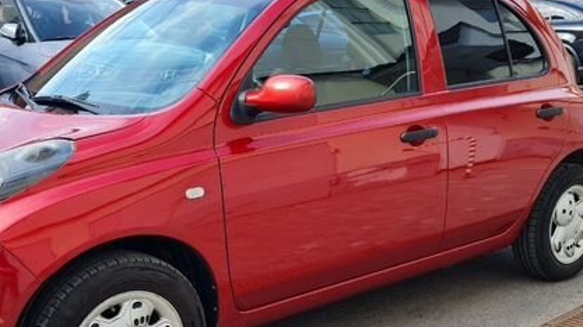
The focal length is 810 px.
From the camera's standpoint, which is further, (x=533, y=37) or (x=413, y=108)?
(x=533, y=37)

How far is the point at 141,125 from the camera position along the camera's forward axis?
10.0 feet

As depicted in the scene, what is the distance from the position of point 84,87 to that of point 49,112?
270 millimetres

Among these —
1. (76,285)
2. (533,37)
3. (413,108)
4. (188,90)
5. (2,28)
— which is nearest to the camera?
(76,285)

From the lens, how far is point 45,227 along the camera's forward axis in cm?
268

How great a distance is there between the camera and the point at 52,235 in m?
2.69

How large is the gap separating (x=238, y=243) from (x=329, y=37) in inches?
42.6

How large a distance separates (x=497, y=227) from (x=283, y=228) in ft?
5.11

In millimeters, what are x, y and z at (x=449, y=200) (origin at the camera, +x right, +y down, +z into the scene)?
(778, 183, 3990)

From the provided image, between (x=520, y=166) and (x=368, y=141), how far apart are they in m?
1.17

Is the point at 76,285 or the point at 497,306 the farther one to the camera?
the point at 497,306

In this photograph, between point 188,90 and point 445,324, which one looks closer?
point 188,90

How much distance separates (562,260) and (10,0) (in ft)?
23.7

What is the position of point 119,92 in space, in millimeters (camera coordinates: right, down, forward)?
(-728, -299, 3400)

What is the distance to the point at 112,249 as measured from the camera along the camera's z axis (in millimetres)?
2898

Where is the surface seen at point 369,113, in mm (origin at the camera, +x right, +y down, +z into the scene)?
(353, -224, 3658)

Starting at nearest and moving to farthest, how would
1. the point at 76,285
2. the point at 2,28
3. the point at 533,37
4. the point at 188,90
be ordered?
1. the point at 76,285
2. the point at 188,90
3. the point at 533,37
4. the point at 2,28

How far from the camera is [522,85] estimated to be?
4.44 meters

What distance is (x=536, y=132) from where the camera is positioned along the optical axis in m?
4.41

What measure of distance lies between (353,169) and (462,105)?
84cm

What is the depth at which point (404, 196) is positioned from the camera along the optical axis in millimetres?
3761

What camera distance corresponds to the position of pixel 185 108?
3.13m

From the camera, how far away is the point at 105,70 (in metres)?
3.64
